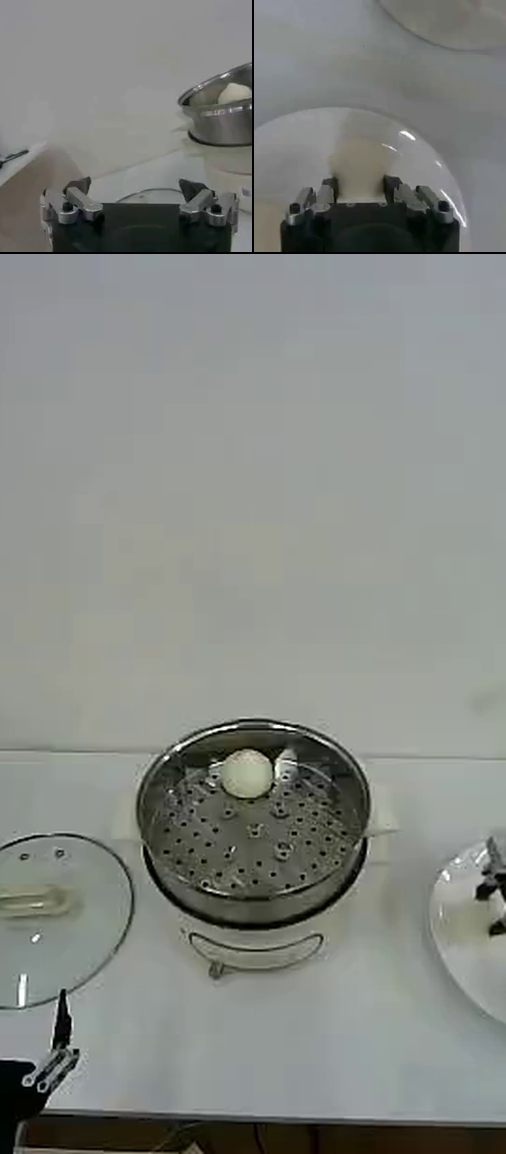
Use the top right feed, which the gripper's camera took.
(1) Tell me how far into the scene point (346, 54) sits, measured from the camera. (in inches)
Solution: From where the picture was taken, point (346, 54) is about 10.2 inches away.
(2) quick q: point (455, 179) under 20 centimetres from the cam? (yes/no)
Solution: No
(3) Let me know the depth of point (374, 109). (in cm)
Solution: Along the camera's viewing axis, point (374, 109) is 26.4 centimetres out.
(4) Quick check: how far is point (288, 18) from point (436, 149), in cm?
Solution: distance from point (288, 18) to point (436, 149) is roughly 23.1 centimetres
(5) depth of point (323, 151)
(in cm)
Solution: Point (323, 151) has a depth from the camera of 23.5 centimetres.
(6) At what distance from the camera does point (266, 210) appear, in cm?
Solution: From where the picture was taken, point (266, 210) is about 21.7 centimetres away.
